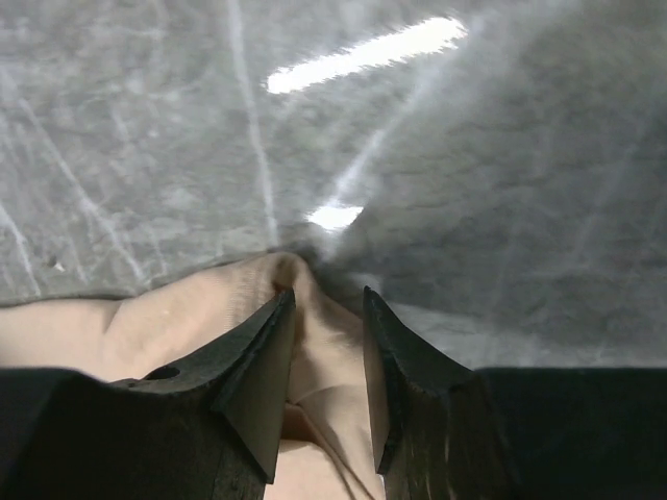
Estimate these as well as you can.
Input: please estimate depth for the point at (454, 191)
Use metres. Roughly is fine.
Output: 0.12
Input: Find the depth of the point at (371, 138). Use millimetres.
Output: 126
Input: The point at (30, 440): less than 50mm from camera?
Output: yes
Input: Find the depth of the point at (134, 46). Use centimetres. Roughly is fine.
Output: 15
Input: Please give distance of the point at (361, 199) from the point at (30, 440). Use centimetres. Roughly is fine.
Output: 12
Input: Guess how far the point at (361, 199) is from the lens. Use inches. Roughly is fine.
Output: 5
